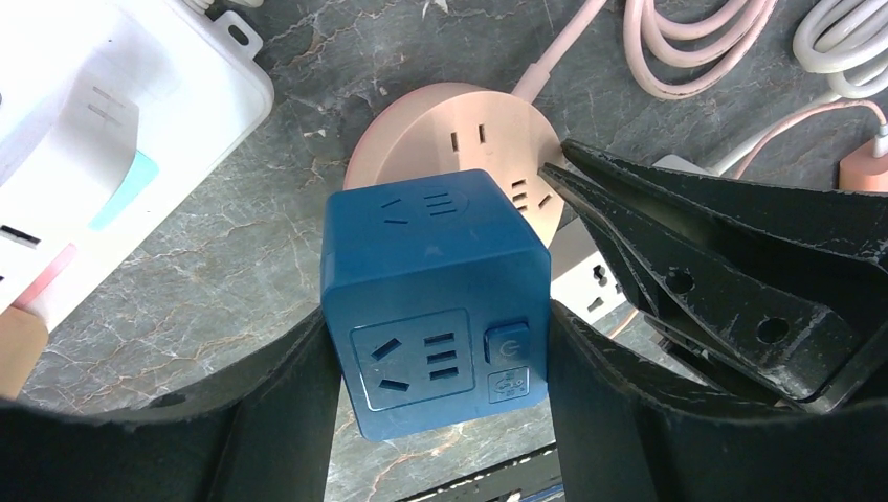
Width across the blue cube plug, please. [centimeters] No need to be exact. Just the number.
6
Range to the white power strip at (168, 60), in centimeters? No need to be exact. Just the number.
14
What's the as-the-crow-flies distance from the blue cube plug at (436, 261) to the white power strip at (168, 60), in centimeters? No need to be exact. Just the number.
11
